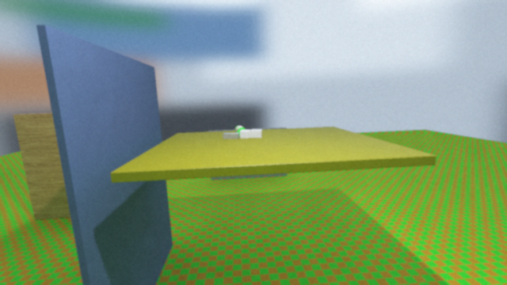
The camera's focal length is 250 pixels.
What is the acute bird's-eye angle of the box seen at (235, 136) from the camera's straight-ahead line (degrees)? 84
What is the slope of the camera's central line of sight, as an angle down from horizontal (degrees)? 10
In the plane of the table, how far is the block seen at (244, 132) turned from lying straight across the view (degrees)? 6
